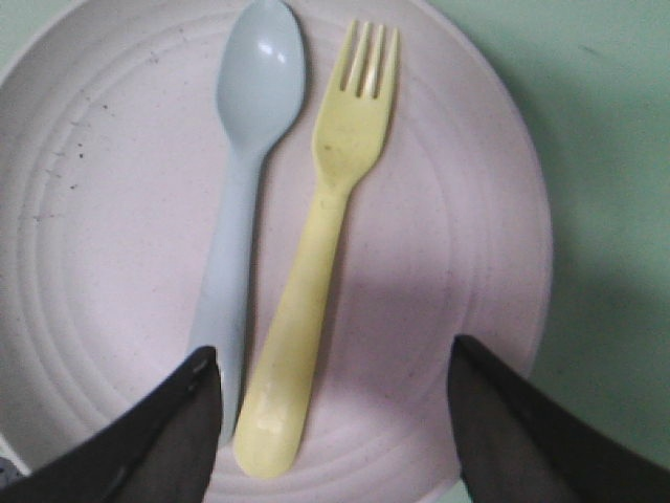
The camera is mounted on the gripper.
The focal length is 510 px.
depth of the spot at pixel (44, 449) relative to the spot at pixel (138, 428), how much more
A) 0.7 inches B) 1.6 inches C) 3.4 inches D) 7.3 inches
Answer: C
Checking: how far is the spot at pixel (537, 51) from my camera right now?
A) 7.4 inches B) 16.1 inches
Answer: A
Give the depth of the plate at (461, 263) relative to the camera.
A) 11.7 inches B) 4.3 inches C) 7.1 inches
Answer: C
